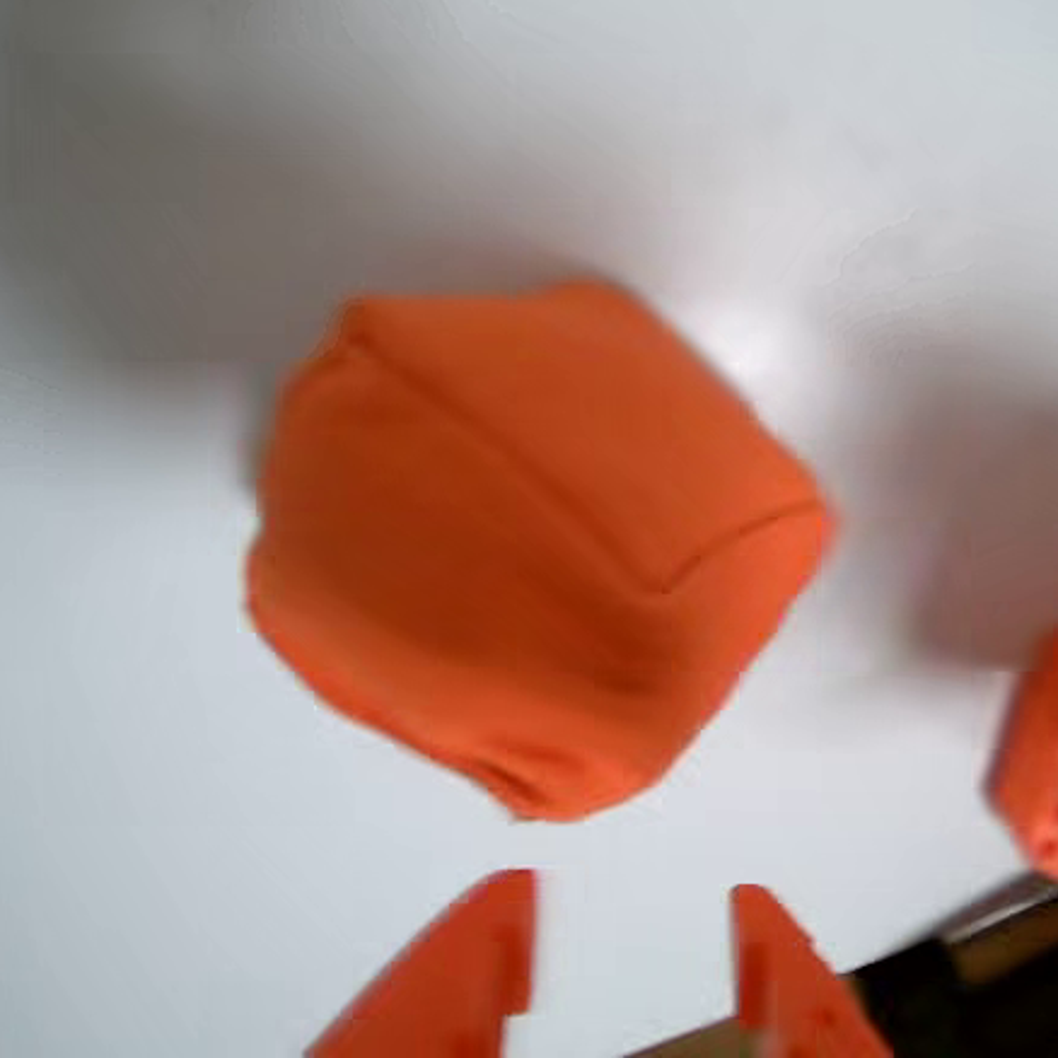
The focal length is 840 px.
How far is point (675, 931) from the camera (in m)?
0.205
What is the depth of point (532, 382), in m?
0.106
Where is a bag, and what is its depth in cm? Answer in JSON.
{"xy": [532, 539], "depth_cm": 9.5}
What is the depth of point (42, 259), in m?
0.132
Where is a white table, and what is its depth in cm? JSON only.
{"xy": [107, 868], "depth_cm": 18.6}
